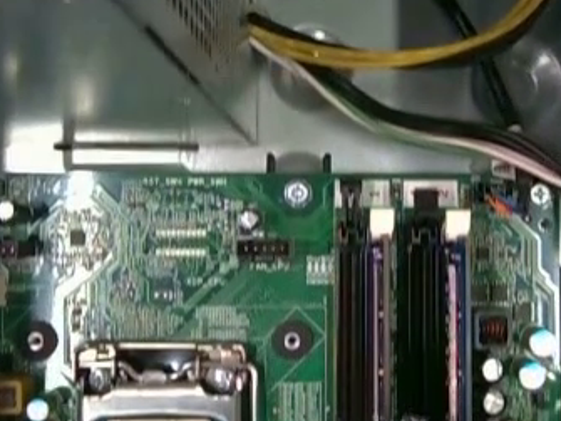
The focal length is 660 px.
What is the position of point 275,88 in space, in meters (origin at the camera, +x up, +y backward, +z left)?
(0.039, -0.211, 0.001)

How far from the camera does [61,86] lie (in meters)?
0.121

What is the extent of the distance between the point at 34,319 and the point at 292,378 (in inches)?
3.07

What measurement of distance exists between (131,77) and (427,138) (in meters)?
0.105

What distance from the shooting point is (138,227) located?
20.2cm

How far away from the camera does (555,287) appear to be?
19.3 centimetres

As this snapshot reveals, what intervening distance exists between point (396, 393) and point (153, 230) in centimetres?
8.6

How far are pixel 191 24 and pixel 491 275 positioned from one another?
12.3cm

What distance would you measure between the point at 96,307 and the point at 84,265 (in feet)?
0.042

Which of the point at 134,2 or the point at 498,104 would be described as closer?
the point at 134,2

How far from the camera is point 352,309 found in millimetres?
193

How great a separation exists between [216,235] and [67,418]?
2.67 inches

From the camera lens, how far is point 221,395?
0.196 meters

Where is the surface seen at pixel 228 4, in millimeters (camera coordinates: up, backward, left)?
(47, -154, 12)

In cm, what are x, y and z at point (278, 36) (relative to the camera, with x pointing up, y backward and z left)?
(4.8, -18.4, 0.0)

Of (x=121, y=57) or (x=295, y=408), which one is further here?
(x=295, y=408)

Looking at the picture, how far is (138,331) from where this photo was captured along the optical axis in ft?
0.660

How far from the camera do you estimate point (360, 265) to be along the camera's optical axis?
0.193 m

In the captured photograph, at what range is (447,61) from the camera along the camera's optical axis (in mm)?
172

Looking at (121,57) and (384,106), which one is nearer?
(121,57)

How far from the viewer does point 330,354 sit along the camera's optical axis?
0.197 metres
